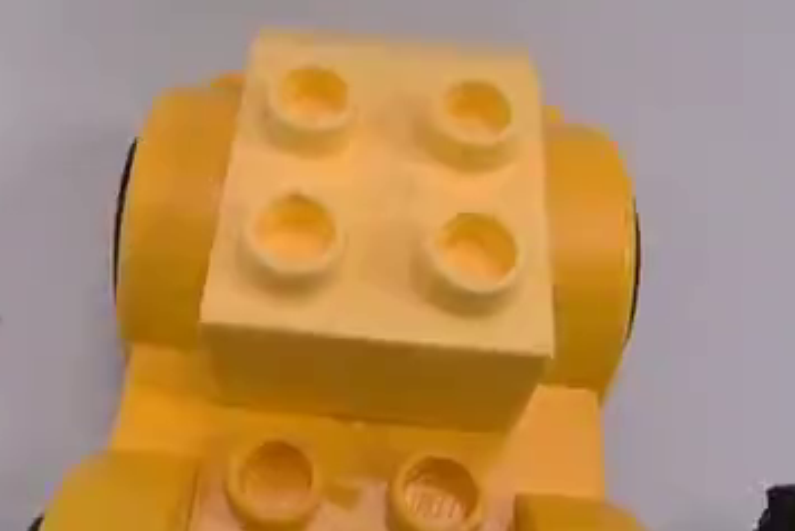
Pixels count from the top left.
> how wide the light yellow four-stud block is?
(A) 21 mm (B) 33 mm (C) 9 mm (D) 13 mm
(B)
